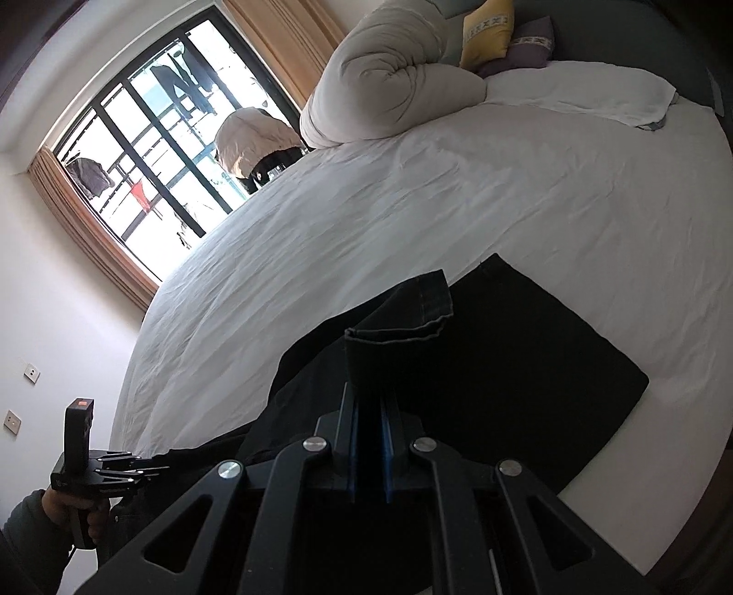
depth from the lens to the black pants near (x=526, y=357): 17.7 cm
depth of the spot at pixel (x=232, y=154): 170.7 cm
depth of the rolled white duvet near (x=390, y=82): 62.9 cm
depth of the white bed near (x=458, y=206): 37.0 cm
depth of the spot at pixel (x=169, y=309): 75.0 cm
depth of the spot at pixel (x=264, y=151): 176.0 cm
